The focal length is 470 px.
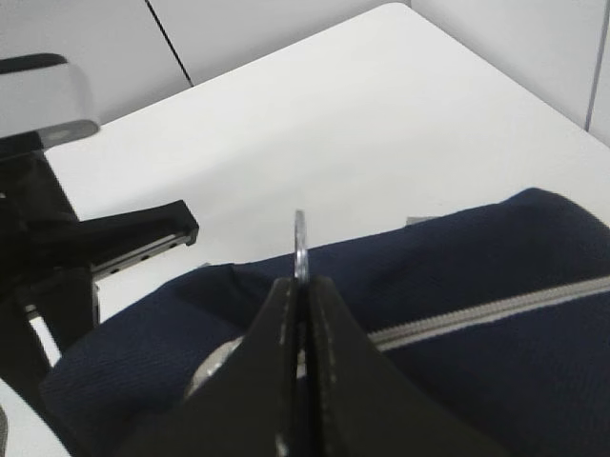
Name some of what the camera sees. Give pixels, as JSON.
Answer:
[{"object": "bag", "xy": [496, 258]}]

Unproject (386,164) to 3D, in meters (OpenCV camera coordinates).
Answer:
(0.086, -0.051, 0.509)

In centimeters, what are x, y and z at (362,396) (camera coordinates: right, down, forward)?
(0.8, 2.7, 7.0)

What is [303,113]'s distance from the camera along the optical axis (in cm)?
62.6

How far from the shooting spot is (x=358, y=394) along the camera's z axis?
7.0 centimetres

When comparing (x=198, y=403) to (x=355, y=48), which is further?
(x=355, y=48)

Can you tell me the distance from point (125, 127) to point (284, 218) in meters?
0.383

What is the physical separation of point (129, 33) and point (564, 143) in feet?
2.022

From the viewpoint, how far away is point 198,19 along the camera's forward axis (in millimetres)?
743

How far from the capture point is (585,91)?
0.463 metres

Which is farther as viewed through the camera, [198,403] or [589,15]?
[589,15]

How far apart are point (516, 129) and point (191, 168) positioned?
38.6 centimetres

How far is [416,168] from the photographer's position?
0.492 meters

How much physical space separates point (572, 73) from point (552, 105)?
5.0cm

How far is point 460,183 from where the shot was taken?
0.459m

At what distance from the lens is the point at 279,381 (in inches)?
2.90

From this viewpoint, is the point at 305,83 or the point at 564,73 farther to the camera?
the point at 305,83

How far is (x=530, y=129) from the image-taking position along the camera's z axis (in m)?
0.489
